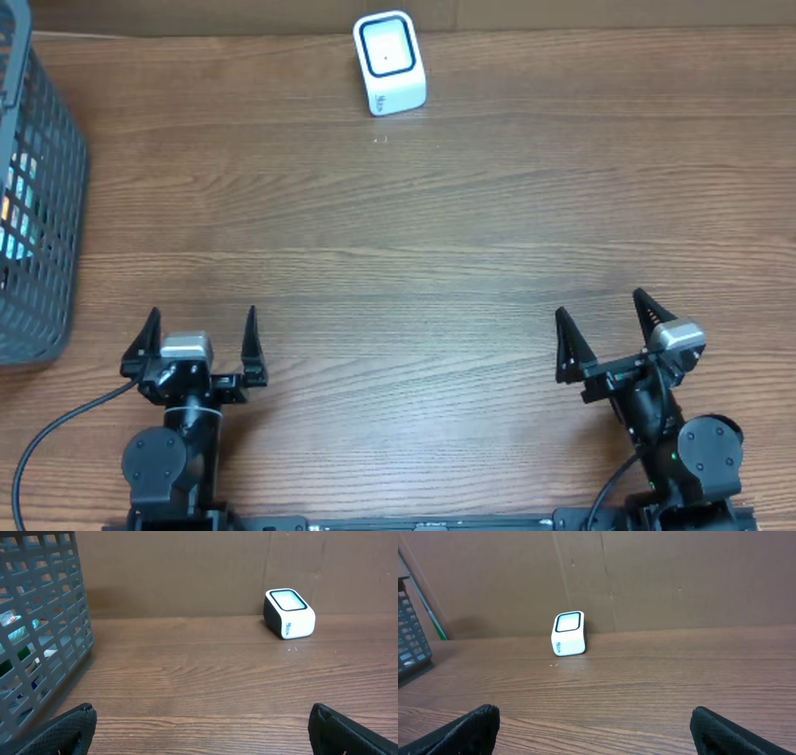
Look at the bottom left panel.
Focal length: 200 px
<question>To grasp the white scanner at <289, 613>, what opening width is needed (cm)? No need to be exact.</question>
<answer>12 centimetres.</answer>
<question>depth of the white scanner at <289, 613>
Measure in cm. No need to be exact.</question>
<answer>46 centimetres.</answer>
